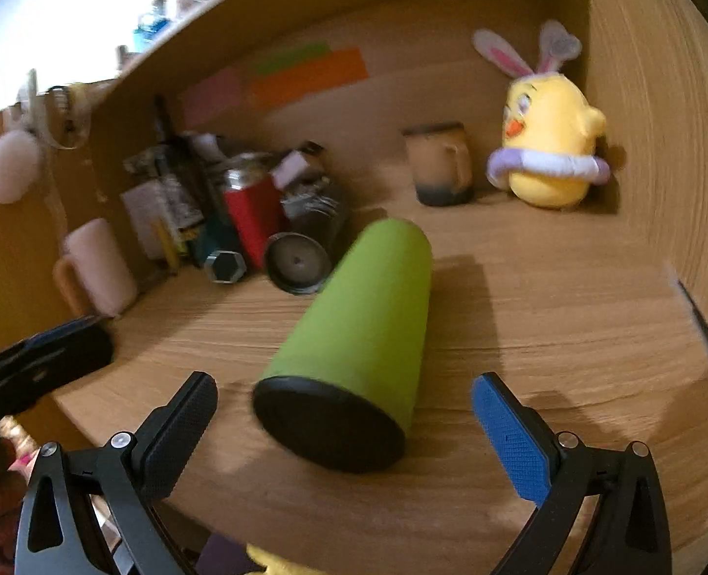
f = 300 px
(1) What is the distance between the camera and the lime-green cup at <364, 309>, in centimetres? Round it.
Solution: About 13 cm.
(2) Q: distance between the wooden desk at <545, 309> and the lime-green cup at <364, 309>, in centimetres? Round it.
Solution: About 14 cm.
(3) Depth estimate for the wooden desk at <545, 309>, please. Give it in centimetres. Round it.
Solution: About 18 cm.
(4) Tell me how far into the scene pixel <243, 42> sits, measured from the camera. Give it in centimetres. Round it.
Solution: About 34 cm.
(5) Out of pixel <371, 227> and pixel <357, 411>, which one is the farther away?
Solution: Pixel <371, 227>.
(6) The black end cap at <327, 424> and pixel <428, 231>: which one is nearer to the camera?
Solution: The black end cap at <327, 424>.
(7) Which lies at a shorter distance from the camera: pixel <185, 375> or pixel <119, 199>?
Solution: Pixel <185, 375>.
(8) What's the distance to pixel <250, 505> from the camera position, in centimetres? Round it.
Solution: About 11 cm.
